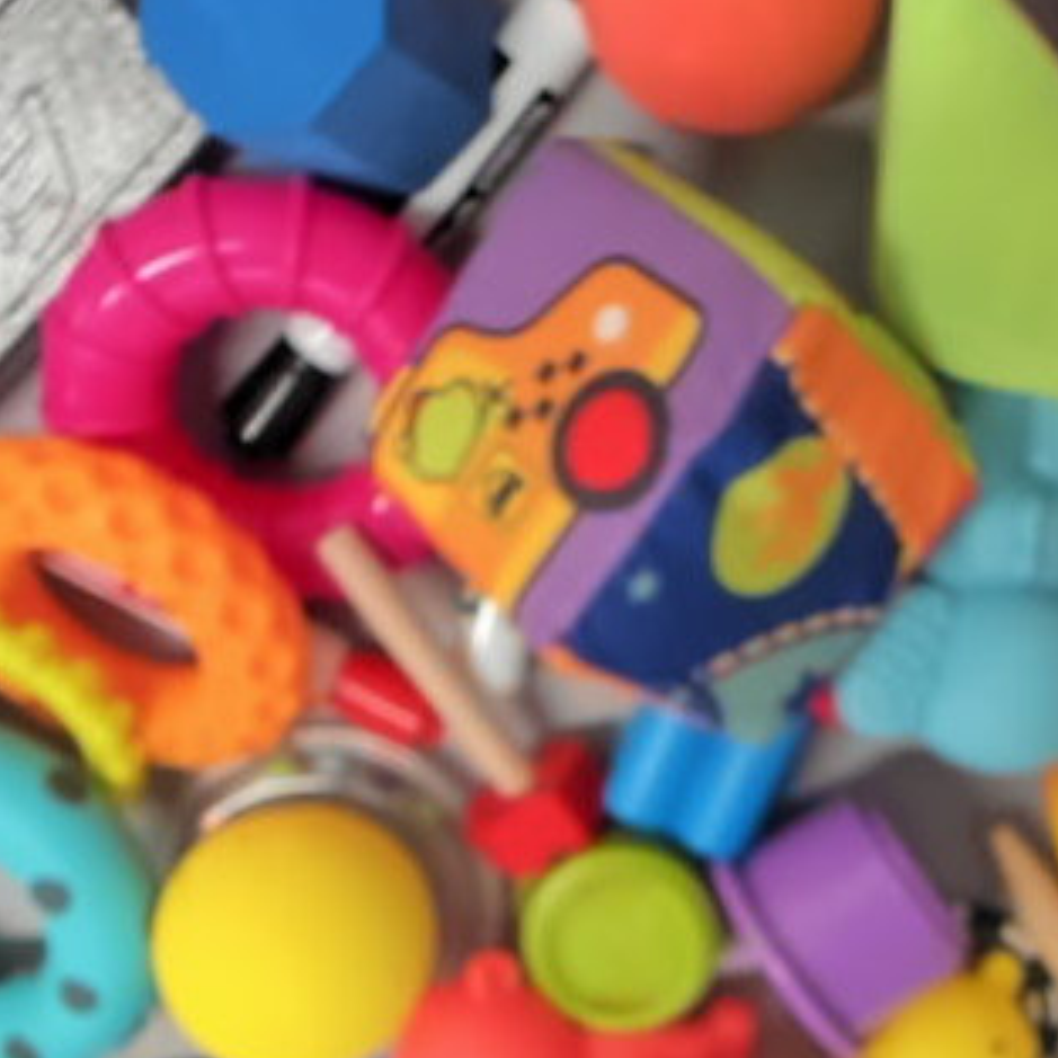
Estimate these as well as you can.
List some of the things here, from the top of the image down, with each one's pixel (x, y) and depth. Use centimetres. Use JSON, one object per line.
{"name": "pink ring toy", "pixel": [204, 251], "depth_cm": 34.2}
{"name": "purple toy cup", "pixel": [843, 921], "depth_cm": 38.2}

